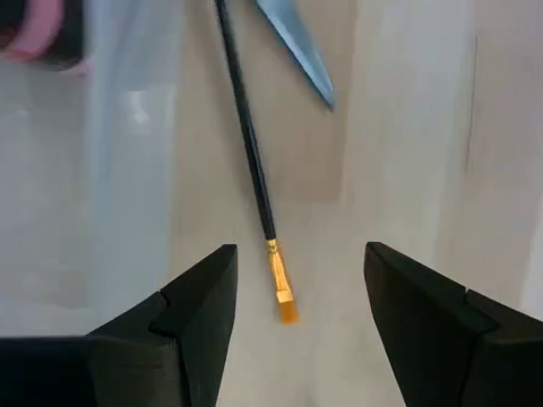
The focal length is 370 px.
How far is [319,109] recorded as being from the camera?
0.516ft

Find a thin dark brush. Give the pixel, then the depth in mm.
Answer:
[251,135], 157 mm

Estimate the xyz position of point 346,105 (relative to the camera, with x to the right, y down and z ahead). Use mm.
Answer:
(32, -42, 157)

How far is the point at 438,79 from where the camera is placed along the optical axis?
0.508 ft

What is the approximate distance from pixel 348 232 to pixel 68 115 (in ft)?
0.44

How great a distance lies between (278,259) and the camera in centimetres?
16.9

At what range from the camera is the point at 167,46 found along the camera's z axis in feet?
0.50

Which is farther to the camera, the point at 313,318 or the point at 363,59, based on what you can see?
the point at 313,318

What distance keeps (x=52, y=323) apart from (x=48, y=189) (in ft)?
0.21

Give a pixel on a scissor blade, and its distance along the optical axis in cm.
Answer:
(296, 51), 15.2 cm

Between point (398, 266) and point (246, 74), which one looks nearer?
point (398, 266)

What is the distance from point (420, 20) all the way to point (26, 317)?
222 millimetres

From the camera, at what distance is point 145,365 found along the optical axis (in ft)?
0.15

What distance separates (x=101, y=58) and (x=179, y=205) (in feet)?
0.23

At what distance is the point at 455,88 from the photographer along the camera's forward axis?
15.5 centimetres

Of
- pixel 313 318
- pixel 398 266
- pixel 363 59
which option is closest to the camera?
pixel 398 266

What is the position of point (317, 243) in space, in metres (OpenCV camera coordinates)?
(0.021, 0.018, 0.169)

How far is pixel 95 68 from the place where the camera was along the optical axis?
0.15 metres

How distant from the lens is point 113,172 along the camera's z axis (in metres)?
0.16
